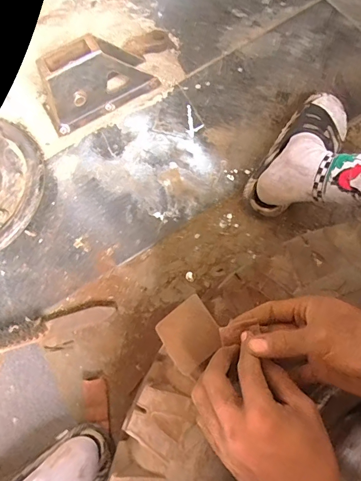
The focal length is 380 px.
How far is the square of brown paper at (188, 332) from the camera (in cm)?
42.0
